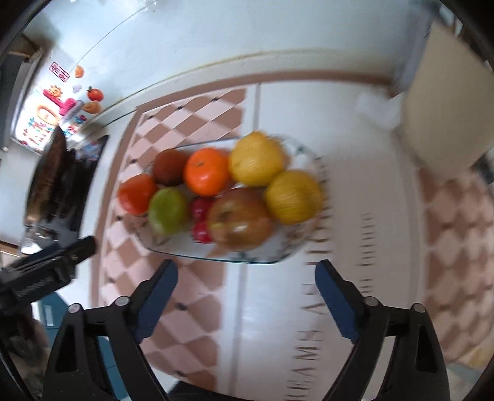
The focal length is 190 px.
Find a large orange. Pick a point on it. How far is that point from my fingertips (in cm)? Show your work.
Where the fingertips would meet: at (247, 261), depth ≈ 12.9 cm
Large orange: at (206, 176), depth ≈ 20.8 cm
Forward = object depth - fingertip depth = 20.8 - 12.9 = 7.9 cm
Right of the fingertips ≈ -4.5 cm
Down from the fingertips ≈ -7.3 cm
Straight-line distance = sqrt(forward^2 + right^2 + down^2) = sqrt(7.9^2 + (-4.5)^2 + (-7.3)^2) = 11.7 cm
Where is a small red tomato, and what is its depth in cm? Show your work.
Pixel: (199, 231)
Opposite edges: (197, 222), (203, 243)
Size in pixels = sqrt((203 - 197)^2 + (243 - 222)^2) = 22 px
True size ≈ 2.5 cm
Distance = focal length * true size / size in pixels = 190 * 2.5 / 22 = 21.6 cm
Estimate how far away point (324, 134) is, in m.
0.241
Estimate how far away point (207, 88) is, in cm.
33.4
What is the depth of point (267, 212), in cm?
17.5
